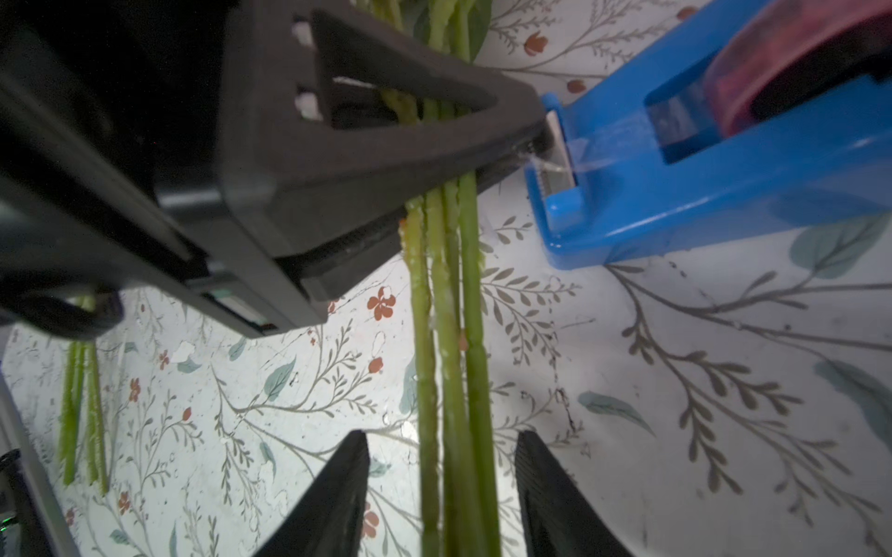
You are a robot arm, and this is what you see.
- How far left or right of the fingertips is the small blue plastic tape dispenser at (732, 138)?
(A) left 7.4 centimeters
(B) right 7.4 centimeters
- B
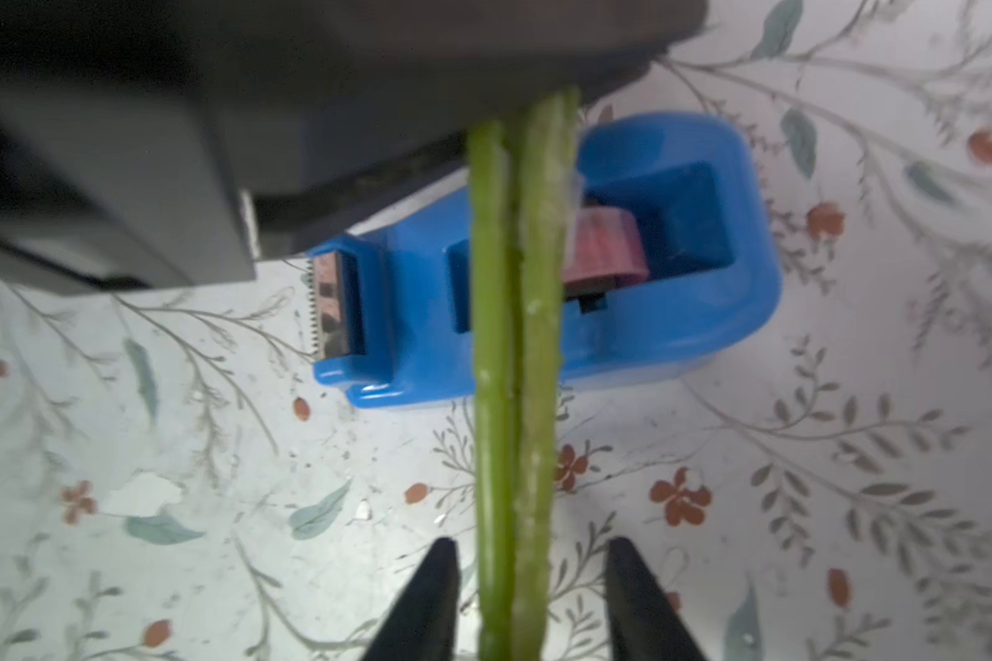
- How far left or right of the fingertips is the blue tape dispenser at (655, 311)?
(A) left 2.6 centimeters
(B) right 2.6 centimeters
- B
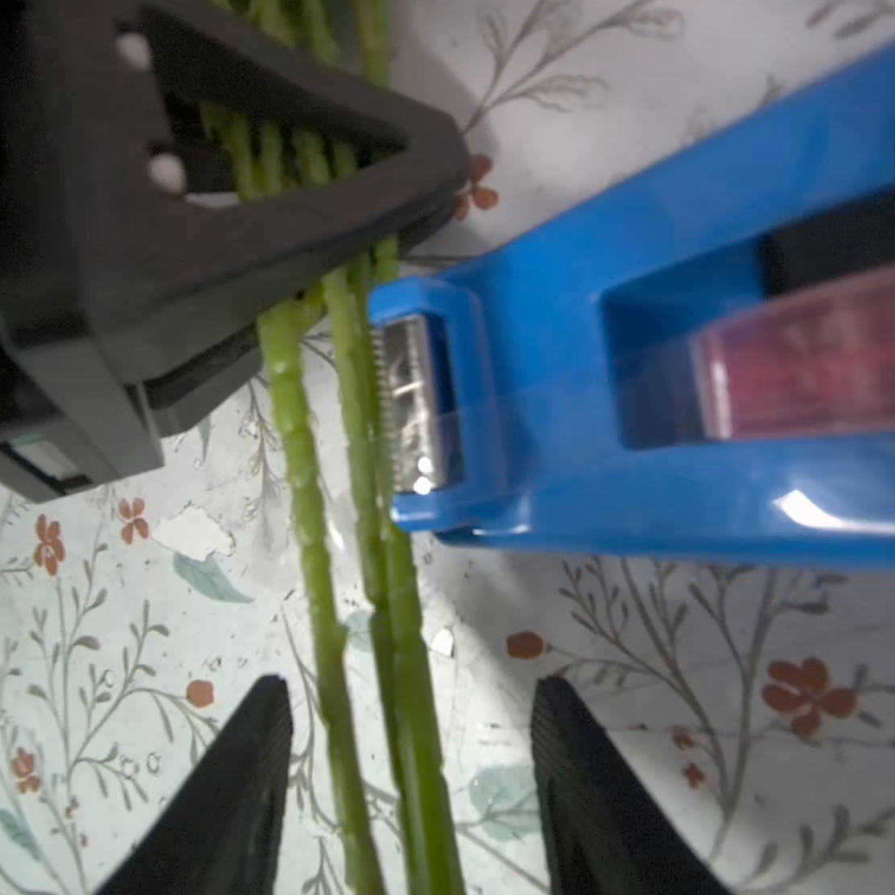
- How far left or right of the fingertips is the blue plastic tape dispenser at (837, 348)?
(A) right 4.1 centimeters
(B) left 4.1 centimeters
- A
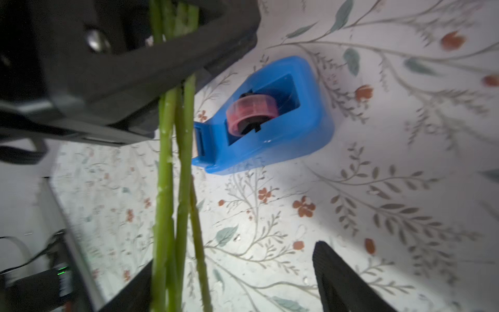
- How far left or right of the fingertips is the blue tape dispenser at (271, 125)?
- right 1.4 centimeters
